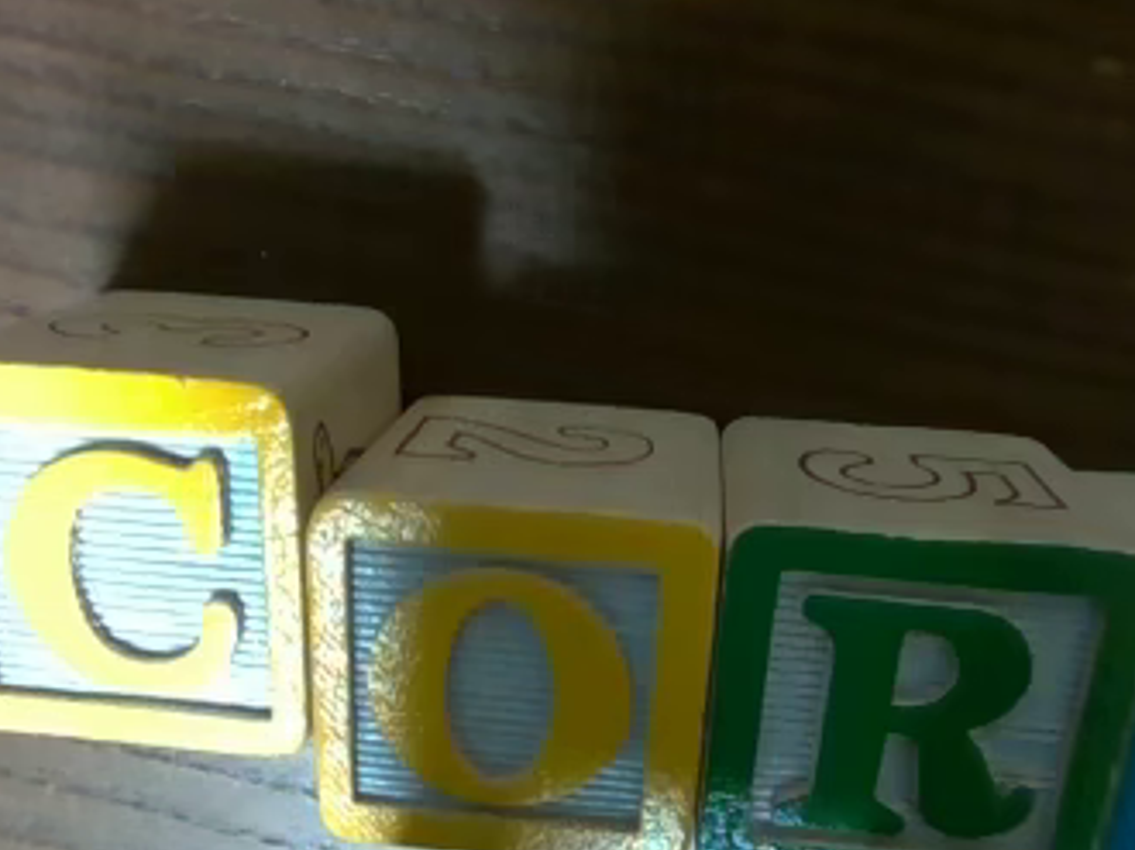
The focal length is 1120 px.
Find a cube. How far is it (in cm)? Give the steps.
Pixel: (521, 521)
Endpoints: (314, 609), (711, 645)
Size in the image = √((711 − 314)² + (645 − 609)²) = 399 px
True size ≈ 2.9 cm
Distance from the camera = focal length × true size ÷ size in the image = 1120 × 2.9 ÷ 399 = 8.1 cm
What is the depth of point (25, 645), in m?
0.09
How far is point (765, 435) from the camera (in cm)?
10.0
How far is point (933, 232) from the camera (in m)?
0.10
